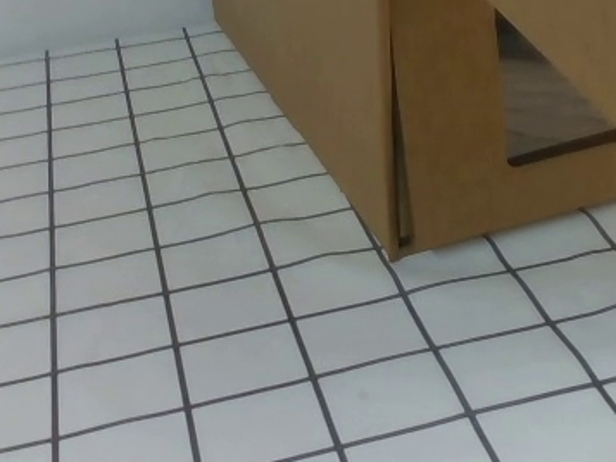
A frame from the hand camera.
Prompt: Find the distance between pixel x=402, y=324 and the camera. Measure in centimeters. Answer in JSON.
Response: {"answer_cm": 41.7}

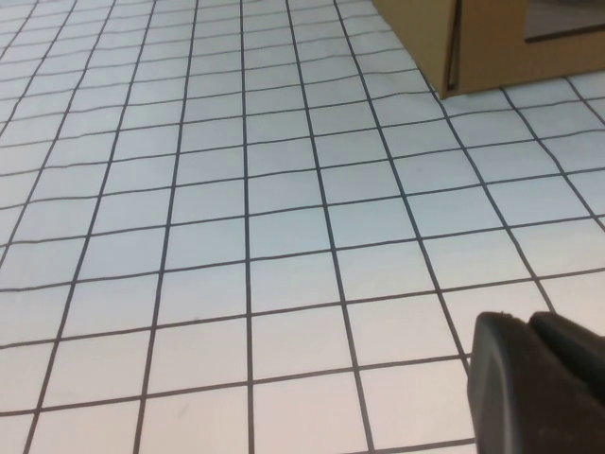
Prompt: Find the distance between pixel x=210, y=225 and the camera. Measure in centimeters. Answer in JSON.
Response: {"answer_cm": 34.2}

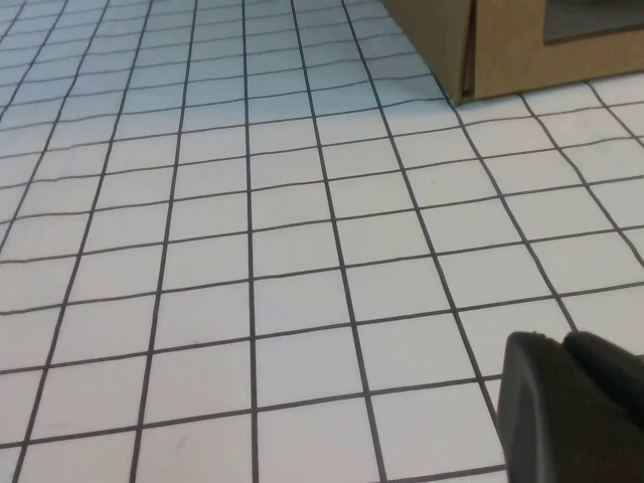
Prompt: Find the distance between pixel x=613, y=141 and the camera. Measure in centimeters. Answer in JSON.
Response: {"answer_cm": 37.7}

